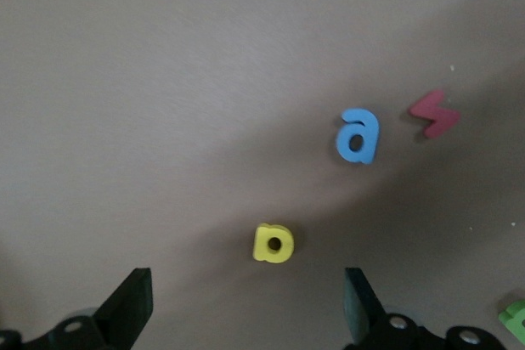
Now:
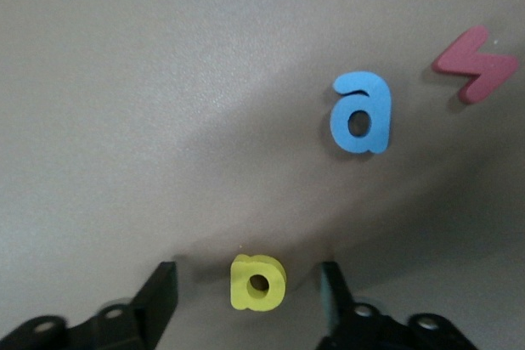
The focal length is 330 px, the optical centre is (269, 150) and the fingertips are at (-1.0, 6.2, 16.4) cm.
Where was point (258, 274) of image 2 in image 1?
[275, 237]
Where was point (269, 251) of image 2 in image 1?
[284, 221]
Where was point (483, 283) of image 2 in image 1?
[425, 257]
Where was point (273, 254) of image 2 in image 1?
[286, 224]
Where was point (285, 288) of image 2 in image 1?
[293, 248]
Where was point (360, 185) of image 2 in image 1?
[352, 183]
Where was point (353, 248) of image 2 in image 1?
[343, 224]
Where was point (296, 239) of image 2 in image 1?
[304, 215]
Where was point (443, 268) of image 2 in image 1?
[400, 244]
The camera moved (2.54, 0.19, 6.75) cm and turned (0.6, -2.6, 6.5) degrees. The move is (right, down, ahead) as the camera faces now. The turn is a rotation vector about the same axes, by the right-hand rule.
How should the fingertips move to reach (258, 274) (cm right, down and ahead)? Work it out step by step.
In image 1: (275, 237)
Lens distortion: small
With the camera's turn undone = (275, 237) rotated by (-0.6, 2.6, -6.5) degrees = (300, 239)
Shift in x = 300 − 258 = 42 px
Pixels from centre = 300 − 269 = 31 px
Depth = (focal length × move right − pixels from centre × move ahead) / shift = (330 × 2.54 − 31 × 6.75) / 42 = (838.2 − 209.25) / 42 = 628.95 / 42 = 15.0 cm
Right of the camera = (x − centre x) × depth / focal length = (258 − 269) × 15.0 / 330 = -0.5 cm
Down from the camera = (y − centre y) × depth / focal length = (274 − 150) × 15.0 / 330 = 5.6 cm
From the fingertips = (right, down, depth) − fingertips = (-0.5, 5.6, 15.0) − (-1.0, 6.2, 16.4) = (0.5, -0.6, -1.4) cm
Would closing now pinch that exact spot? yes
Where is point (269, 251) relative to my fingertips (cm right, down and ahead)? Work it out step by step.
In image 1: (284, 221)
Lens distortion: small
With the camera's turn undone = (284, 221) rotated by (-0.6, 2.6, -6.5) degrees = (307, 222)
Shift in x = 307 − 269 = 38 px
Pixels from centre = 307 − 269 = 38 px
Depth = (focal length × move right − pixels from centre × move ahead) / shift = (330 × 2.54 − 38 × 6.75) / 38 = (838.2 − 256.5) / 38 = 581.7 / 38 = 15.3 cm
Right of the camera = (x − centre x) × depth / focal length = (269 − 269) × 15.3 / 330 = 0.0 cm
Down from the camera = (y − centre y) × depth / focal length = (251 − 150) × 15.3 / 330 = 4.7 cm
From the fingertips = (right, down, depth) − fingertips = (0.0, 4.7, 15.3) − (-1.0, 6.2, 16.4) = (1.0, -1.5, -1.1) cm
Would closing now pinch that exact spot? maybe
